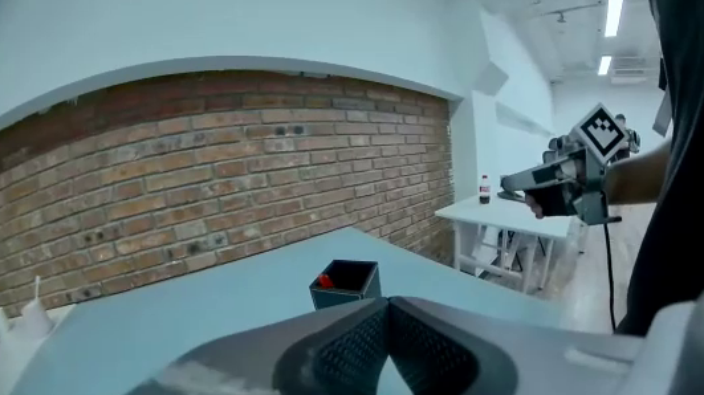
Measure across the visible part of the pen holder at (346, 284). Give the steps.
Physical size ~ 10.3 cm
Edges: (309, 288), (378, 274)
Size in the image = sqrt((378 - 309)**2 + (288 - 274)**2) = 70 px
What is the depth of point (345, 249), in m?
0.637
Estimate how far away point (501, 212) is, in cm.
81.1
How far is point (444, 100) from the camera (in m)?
1.232
